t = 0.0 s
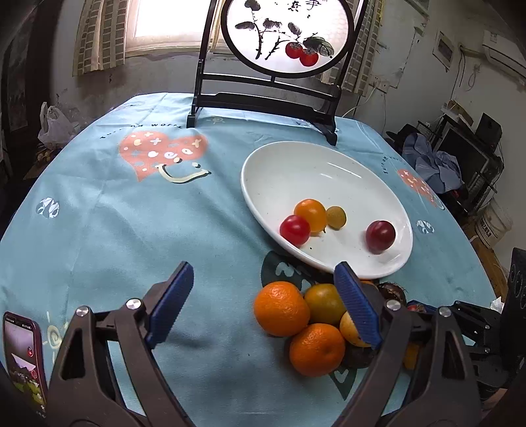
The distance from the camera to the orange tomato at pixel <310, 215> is 212 mm.
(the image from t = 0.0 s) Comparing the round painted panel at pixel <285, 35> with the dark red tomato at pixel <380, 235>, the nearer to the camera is the dark red tomato.
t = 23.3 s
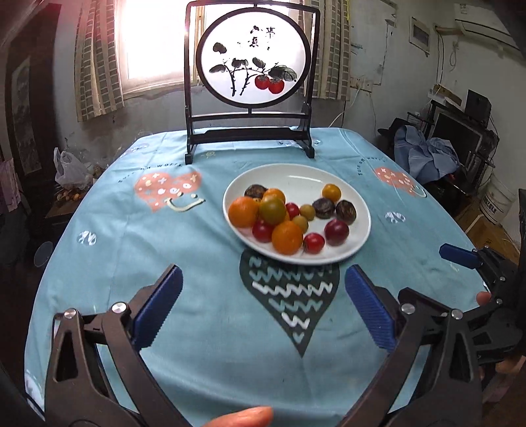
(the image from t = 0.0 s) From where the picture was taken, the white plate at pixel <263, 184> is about 270 mm away.
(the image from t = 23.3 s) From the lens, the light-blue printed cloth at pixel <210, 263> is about 274 mm away.
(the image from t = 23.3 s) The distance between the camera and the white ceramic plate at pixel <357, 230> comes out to 319 mm.
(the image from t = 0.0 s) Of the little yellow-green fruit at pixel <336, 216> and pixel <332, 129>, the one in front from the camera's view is the little yellow-green fruit at pixel <336, 216>.
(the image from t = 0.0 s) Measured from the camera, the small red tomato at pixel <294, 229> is 193 mm away.
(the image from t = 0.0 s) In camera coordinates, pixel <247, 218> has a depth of 227 mm.
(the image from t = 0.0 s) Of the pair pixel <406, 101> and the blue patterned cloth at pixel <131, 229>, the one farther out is pixel <406, 101>.
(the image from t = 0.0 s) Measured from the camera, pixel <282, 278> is 186 mm away.
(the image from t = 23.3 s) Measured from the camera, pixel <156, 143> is 603 mm away.
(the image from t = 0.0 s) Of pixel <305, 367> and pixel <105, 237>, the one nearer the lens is pixel <305, 367>.
